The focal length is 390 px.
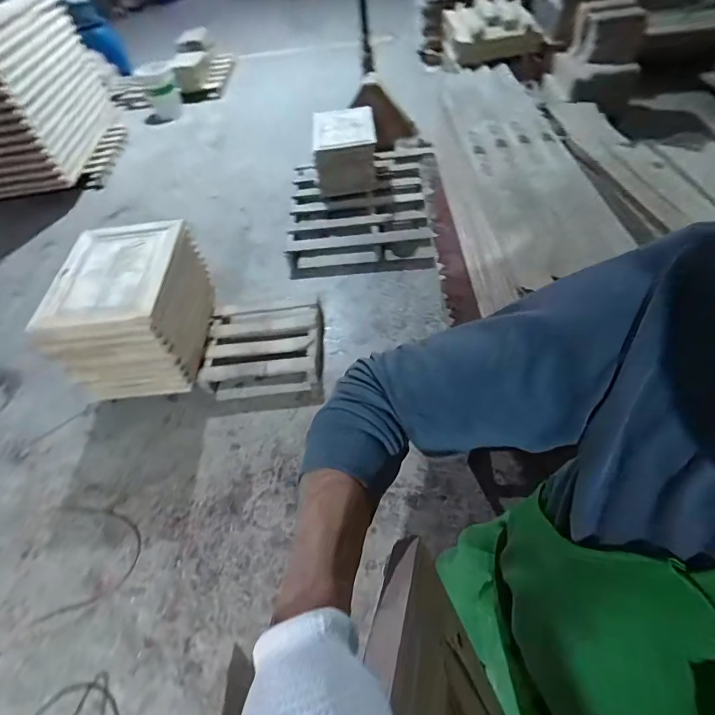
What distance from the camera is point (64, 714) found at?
3.814 ft

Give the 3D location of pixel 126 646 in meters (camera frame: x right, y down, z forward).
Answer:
(-0.735, 0.922, 1.256)

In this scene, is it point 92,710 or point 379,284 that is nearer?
point 92,710

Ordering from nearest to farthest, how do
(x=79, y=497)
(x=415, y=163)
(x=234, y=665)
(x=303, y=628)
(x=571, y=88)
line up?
1. (x=303, y=628)
2. (x=234, y=665)
3. (x=79, y=497)
4. (x=571, y=88)
5. (x=415, y=163)

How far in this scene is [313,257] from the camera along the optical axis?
2.255 metres

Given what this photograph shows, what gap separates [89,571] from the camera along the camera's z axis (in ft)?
4.614

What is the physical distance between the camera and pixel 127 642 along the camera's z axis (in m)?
1.264

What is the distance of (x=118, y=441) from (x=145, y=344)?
531 mm

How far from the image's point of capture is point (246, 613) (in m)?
1.292

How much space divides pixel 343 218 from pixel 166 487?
5.527 feet

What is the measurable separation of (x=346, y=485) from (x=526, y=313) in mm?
151

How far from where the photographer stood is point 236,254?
2.147 m

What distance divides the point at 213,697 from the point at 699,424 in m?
1.489

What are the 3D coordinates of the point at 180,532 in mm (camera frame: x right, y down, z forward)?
(-665, 656, 1482)

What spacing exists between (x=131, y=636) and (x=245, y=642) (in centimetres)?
39.6

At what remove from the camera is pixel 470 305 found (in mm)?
994

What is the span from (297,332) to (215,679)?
1306mm

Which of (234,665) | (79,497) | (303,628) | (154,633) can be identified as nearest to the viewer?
(303,628)

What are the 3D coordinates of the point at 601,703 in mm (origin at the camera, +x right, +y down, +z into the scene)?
(164, 233, 265)

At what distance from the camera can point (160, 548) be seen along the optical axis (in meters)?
1.452

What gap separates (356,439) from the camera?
11.08 inches

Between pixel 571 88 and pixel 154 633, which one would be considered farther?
pixel 571 88

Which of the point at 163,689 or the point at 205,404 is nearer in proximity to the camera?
the point at 163,689
